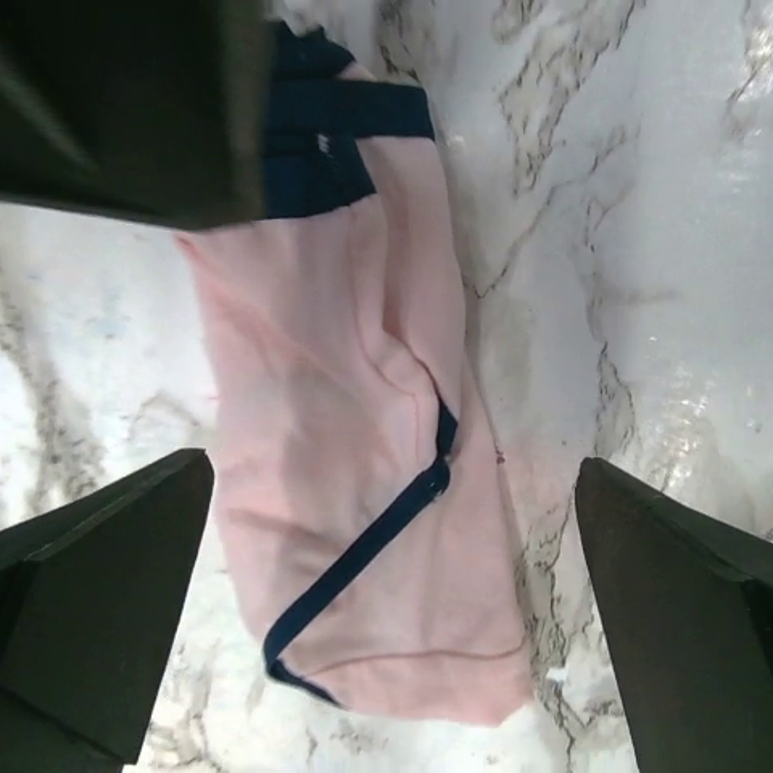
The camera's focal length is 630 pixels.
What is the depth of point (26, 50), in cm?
6.2
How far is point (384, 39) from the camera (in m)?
0.179
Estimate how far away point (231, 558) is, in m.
0.214
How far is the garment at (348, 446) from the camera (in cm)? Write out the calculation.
Real span ≈ 20.2 cm
Edges: (275, 59), (400, 716)
Span in pixels = √((400 - 275)² + (716 - 59)²) = 669 px
Distance from the camera = focal length × real span / span in pixels = 630 × 20.2 / 669 = 19.0 cm
